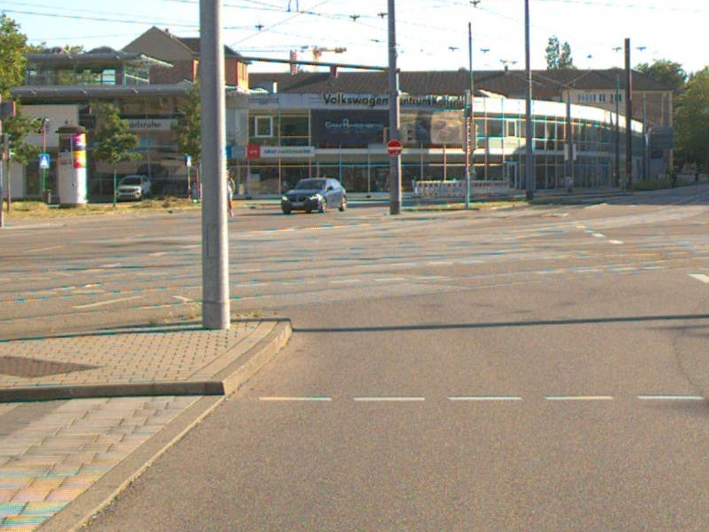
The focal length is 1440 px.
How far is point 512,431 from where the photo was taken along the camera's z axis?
8977 mm

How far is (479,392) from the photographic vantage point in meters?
10.6

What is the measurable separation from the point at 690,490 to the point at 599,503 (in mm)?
631

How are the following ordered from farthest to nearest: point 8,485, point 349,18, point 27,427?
point 349,18, point 27,427, point 8,485

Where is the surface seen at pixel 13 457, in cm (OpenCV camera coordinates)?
(-186, 100, 814)

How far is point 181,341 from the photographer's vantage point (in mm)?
12767

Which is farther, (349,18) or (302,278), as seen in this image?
(349,18)

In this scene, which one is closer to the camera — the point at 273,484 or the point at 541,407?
the point at 273,484

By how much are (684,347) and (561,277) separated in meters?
8.00

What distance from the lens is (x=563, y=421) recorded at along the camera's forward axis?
9362 mm

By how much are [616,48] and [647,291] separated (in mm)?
30395

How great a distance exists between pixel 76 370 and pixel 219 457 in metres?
3.12

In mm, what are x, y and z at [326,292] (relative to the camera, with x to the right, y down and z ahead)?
(-360, 331, 19463)

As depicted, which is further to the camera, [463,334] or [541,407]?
[463,334]

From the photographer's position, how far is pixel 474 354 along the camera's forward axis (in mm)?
12932

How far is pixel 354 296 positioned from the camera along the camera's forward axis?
18.6m

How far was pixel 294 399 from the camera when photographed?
406 inches

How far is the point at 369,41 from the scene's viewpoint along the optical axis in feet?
167

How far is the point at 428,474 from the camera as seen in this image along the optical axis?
25.2 feet

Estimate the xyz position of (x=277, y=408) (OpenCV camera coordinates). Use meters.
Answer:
(-0.51, 0.92, 9.88)

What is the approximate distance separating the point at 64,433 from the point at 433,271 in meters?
14.8

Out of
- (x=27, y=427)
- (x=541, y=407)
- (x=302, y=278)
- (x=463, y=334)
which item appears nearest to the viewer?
(x=27, y=427)

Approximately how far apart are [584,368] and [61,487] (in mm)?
5771
